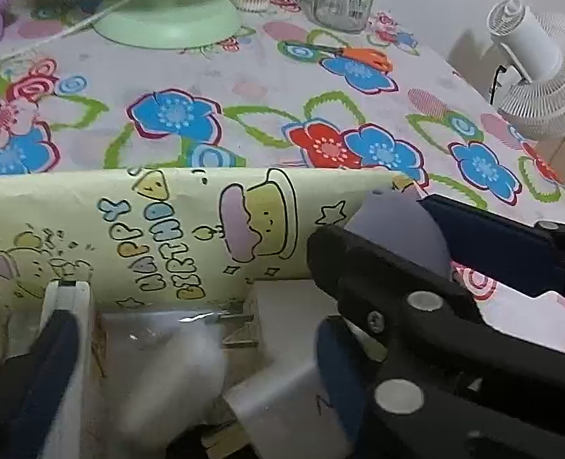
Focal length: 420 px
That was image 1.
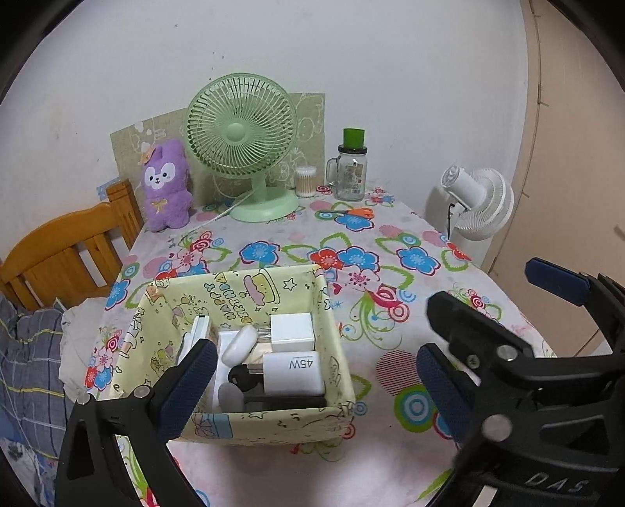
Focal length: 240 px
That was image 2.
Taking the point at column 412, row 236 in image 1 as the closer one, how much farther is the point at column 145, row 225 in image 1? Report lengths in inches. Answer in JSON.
{"answer_in": 1.0}
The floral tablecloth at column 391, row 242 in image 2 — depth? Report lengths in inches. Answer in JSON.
{"answer_in": 17.9}
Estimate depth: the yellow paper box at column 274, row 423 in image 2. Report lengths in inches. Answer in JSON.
{"answer_in": 5.1}
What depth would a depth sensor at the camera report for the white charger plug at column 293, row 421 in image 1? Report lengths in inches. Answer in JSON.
{"answer_in": 5.4}
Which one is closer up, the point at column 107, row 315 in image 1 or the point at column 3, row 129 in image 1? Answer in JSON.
{"answer": "point at column 107, row 315 in image 1"}
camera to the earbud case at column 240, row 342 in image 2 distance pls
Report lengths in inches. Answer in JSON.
{"answer_in": 9.5}
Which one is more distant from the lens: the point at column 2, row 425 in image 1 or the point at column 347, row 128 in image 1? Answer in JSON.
{"answer": "point at column 347, row 128 in image 1"}
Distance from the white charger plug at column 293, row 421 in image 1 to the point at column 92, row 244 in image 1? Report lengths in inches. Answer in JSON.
{"answer_in": 3.9}
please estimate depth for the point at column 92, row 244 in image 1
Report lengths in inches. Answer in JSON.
{"answer_in": 5.8}
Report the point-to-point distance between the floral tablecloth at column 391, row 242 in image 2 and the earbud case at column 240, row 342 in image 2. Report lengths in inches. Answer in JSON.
{"answer_in": 13.4}
